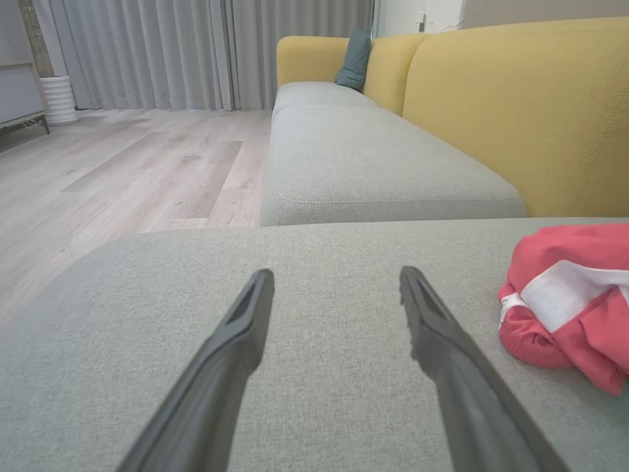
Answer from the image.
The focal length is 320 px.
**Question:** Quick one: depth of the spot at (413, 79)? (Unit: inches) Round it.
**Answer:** 56 in

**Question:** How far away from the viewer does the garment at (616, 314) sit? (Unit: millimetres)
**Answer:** 184 mm

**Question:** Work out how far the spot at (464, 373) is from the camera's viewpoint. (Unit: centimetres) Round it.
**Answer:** 7 cm

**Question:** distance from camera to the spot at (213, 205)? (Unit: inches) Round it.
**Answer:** 55 in

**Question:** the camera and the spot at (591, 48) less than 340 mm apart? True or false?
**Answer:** false

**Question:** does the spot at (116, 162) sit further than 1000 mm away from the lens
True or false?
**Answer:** true

